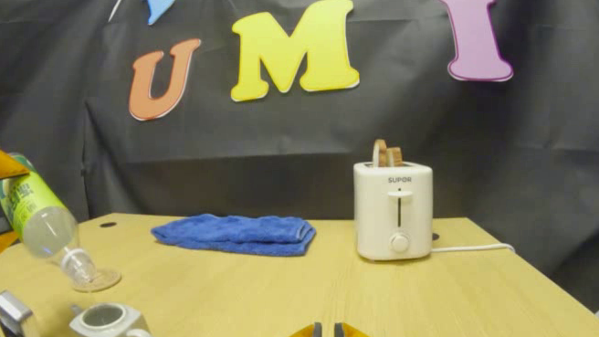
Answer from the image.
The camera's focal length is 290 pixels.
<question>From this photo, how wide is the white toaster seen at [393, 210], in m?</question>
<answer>0.124m</answer>
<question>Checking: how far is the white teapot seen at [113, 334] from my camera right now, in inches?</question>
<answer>6.0in</answer>
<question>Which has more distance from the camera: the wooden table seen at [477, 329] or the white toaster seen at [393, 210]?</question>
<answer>the white toaster</answer>
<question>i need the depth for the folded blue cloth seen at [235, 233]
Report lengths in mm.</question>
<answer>555mm</answer>
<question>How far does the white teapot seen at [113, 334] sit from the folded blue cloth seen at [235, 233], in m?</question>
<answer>0.405m</answer>
